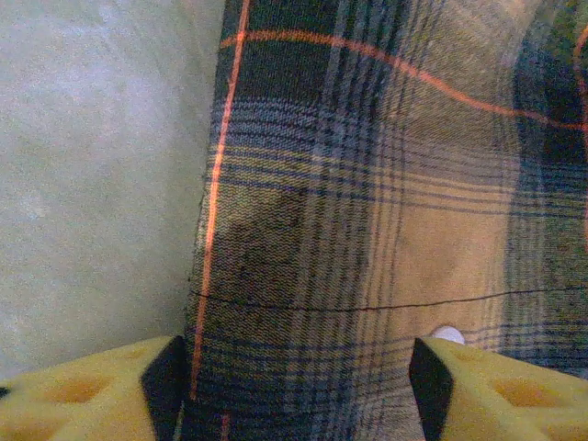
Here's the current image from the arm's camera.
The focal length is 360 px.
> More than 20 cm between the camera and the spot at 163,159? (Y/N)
N
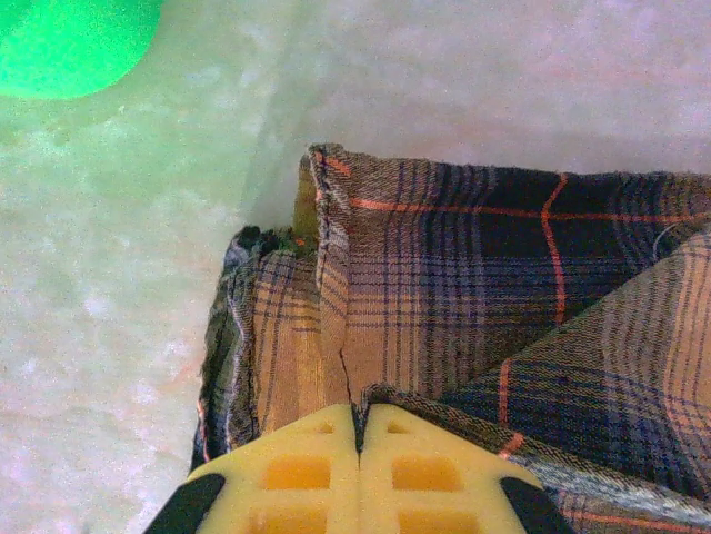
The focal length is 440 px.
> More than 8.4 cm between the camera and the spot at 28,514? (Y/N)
Y
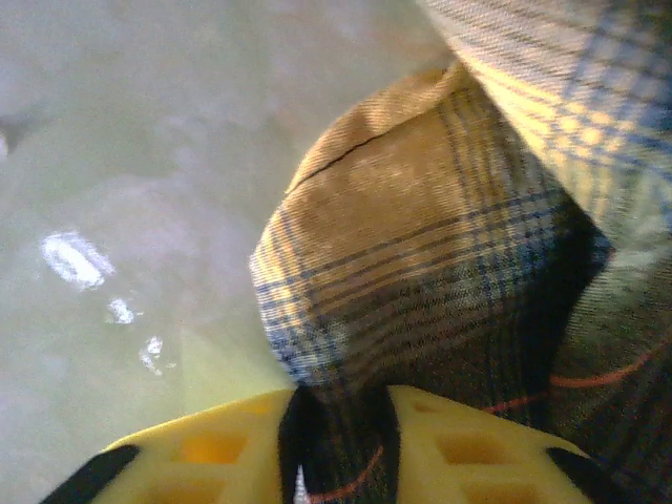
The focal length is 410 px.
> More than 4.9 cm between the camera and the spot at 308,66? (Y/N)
Y
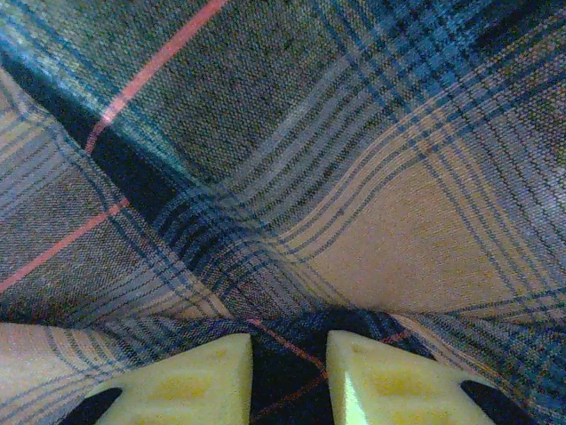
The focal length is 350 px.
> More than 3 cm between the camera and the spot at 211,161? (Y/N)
Y
